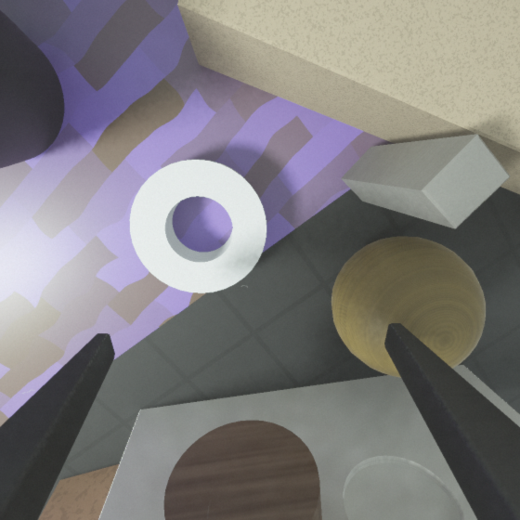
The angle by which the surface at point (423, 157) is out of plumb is 0°.
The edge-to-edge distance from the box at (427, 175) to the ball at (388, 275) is 1.4 cm.
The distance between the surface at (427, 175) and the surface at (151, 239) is 11.7 cm.
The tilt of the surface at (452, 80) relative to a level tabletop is 0°.
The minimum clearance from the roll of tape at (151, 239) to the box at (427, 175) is 4.4 cm.
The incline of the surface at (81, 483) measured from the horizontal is 90°.
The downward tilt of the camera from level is 73°.
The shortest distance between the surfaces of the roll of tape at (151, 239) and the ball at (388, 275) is 3.9 cm.
